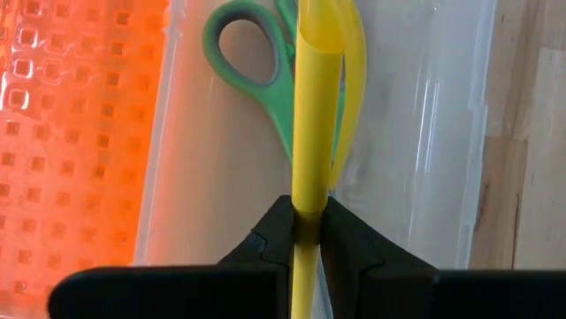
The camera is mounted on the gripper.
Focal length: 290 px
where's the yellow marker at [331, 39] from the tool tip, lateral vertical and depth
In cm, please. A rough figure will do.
0 cm right, 6 cm up and 3 cm back to get there.
